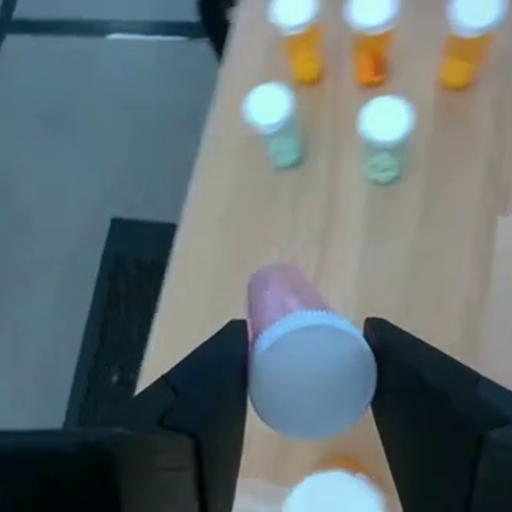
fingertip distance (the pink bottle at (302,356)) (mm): 17
